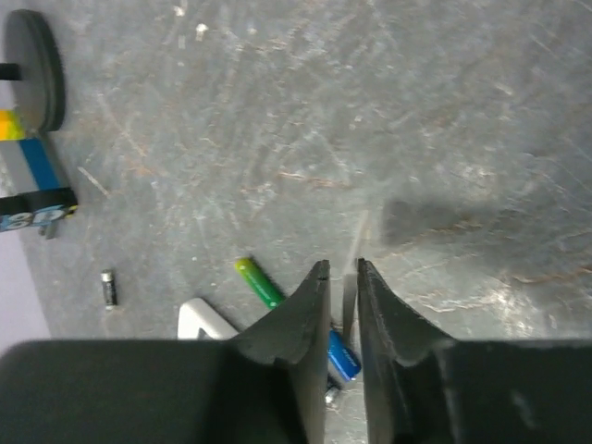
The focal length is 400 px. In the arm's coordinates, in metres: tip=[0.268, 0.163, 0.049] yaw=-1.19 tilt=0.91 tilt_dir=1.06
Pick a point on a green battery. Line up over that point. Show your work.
Green battery: at (247, 268)
Where the gripper would land: (400, 245)
Error right in the image ≈ -0.103 m
Error up in the image ≈ -0.030 m
Image right, in the arm's axes = (cos(yaw), sin(yaw)) = (cos(-1.19), sin(-1.19)) = (0.372, -0.928)
Image up, in the arm's axes = (-sin(yaw), cos(yaw)) = (0.928, 0.372)
Move = error right · image right + error up · image up = -0.103 · (0.372, -0.928) + (-0.030) · (0.928, 0.372) = (-0.066, 0.084) m
Target = tip + move = (0.268, 0.163) + (-0.066, 0.084) = (0.202, 0.247) m
Length of the move = √((-0.066)² + 0.084²) = 0.107 m
Lined up before the move (within 0.02 m)? 0.107 ≥ 0.02, so no
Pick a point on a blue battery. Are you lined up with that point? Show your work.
Blue battery: at (345, 363)
Where the gripper would land: (400, 245)
Error right in the image ≈ -0.029 m
Error up in the image ≈ -0.067 m
Image right, in the arm's axes = (cos(yaw), sin(yaw)) = (cos(-1.19), sin(-1.19)) = (0.372, -0.928)
Image up, in the arm's axes = (-sin(yaw), cos(yaw)) = (0.928, 0.372)
Move = error right · image right + error up · image up = -0.029 · (0.372, -0.928) + (-0.067) · (0.928, 0.372) = (-0.073, 0.002) m
Target = tip + move = (0.268, 0.163) + (-0.073, 0.002) = (0.195, 0.165) m
Length of the move = √((-0.073)² + 0.002²) = 0.073 m
Lined up (within 0.02 m)? 0.073 ≥ 0.02, so no
